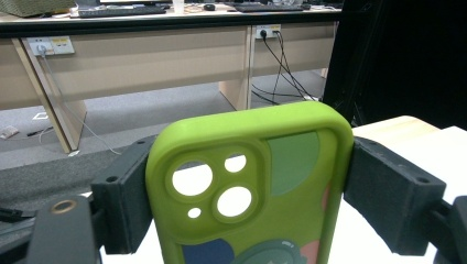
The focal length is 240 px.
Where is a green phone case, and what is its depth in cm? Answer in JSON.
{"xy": [253, 193], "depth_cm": 8.6}
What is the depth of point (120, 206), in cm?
6.7
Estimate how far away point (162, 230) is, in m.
0.084
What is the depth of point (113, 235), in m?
0.069
